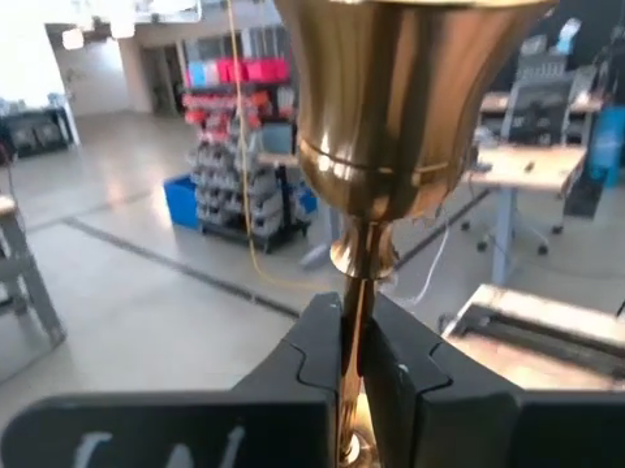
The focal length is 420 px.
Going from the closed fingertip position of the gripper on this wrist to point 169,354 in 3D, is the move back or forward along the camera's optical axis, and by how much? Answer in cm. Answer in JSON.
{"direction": "forward", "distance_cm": 209.8}

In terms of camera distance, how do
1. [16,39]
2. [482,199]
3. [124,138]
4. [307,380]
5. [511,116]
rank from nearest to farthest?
[307,380], [511,116], [482,199], [16,39], [124,138]

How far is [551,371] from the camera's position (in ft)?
2.281

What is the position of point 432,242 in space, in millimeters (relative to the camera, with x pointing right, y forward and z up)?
(890, 3116, -64)

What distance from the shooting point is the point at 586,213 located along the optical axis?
1.992 metres

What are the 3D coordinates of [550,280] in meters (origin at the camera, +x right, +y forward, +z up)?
(1.427, 2.511, -0.278)

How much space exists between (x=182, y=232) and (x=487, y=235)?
8.305 ft

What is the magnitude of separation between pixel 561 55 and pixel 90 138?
5.828 metres

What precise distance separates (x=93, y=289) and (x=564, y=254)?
322.4cm

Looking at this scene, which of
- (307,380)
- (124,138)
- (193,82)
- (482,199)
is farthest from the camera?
(124,138)

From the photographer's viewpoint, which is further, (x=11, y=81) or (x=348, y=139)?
(x=11, y=81)

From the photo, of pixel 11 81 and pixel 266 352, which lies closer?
pixel 266 352

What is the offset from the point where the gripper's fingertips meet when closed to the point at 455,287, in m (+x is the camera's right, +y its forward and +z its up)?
(0.849, 2.424, -0.306)

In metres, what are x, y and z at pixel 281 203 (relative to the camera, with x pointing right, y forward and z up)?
(-0.235, 3.248, 0.234)

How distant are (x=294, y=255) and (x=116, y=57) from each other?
14.048 ft

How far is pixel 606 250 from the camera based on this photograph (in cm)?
277.8

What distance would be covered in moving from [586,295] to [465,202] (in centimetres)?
156.5

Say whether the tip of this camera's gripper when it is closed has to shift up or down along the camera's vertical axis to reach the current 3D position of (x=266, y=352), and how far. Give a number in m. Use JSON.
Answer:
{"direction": "down", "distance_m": 0.587}

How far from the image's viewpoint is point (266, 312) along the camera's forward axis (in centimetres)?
248.4

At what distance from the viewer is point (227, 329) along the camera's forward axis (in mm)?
2368

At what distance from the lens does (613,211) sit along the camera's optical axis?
3.330 meters

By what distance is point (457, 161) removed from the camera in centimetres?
7.1

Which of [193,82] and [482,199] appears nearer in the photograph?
[193,82]

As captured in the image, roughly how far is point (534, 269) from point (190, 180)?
9.489ft

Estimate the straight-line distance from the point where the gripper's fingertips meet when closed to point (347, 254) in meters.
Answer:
0.030

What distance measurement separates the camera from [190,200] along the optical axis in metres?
3.695

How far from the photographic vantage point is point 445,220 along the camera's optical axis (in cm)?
344.9
